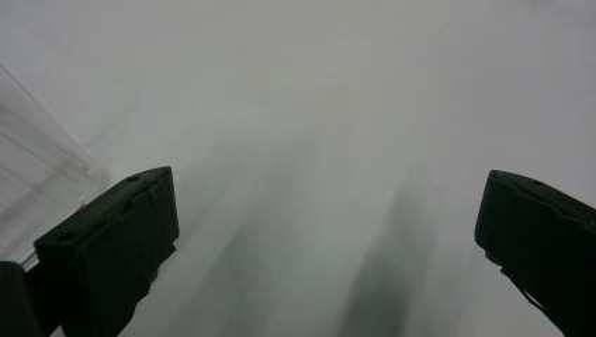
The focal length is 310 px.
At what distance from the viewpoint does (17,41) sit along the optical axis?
161 millimetres

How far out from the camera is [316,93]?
16.2 cm

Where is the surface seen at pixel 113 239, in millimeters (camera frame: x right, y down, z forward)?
(-39, 15, 64)

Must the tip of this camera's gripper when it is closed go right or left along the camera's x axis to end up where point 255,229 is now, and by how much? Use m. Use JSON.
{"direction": "left", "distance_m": 0.027}

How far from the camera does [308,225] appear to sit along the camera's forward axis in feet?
0.415

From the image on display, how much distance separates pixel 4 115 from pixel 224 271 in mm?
125

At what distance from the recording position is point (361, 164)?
0.470 ft

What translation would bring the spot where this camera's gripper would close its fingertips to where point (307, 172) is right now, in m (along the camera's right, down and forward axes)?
(-0.006, -0.006, 0.025)

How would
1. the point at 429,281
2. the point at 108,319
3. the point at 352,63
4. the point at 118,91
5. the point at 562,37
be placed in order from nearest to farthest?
the point at 108,319 → the point at 429,281 → the point at 118,91 → the point at 352,63 → the point at 562,37

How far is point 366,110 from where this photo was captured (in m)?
0.160

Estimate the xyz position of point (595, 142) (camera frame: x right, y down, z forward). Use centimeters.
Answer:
(16.0, -1.4, 16.3)

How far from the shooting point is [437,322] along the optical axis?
0.113 meters

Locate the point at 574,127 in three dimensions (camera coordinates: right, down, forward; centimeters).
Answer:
(15.3, -2.3, 16.8)

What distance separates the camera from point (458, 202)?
138 mm

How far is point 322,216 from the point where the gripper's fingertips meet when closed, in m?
0.020

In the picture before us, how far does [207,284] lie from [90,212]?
59 mm

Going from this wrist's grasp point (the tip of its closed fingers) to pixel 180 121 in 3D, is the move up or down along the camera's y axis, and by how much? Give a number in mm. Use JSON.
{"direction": "up", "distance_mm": 30}

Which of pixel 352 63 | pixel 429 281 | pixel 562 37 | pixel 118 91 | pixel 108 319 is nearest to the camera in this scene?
pixel 108 319

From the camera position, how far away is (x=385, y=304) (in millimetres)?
114

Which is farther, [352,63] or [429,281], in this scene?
[352,63]

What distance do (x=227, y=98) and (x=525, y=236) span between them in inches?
5.24

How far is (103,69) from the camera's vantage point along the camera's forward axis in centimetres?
15.7

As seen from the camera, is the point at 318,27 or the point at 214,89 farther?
the point at 318,27

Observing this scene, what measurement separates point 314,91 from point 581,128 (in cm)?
14.9

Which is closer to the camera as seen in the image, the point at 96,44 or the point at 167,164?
the point at 167,164

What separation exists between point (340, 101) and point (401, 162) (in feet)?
0.146

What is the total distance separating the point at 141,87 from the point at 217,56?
43 mm
